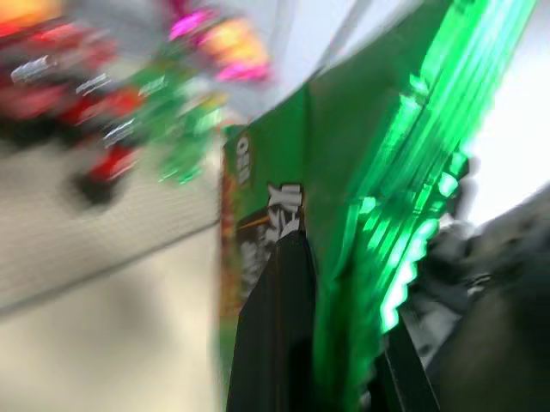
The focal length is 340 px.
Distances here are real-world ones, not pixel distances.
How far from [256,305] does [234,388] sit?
0.051 ft

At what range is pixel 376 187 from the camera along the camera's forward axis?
63 millimetres

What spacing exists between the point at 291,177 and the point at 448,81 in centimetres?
5.5

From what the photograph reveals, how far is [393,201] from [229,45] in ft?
1.51

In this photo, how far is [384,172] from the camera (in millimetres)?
63

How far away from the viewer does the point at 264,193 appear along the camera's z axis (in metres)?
0.12

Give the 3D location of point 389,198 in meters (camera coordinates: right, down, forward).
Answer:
(0.021, -0.002, 0.063)

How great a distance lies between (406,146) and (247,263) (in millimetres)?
87

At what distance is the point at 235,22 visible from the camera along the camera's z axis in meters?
0.49

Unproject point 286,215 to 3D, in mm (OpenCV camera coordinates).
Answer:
(4, 2, 108)

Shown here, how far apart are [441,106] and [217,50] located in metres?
0.45

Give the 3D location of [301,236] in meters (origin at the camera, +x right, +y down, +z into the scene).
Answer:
(0.007, 0.007, 0.083)

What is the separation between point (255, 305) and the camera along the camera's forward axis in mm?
69

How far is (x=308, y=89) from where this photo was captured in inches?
4.21

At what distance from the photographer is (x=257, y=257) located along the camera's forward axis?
125mm

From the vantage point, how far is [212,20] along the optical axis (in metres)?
0.46

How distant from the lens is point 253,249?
129 millimetres
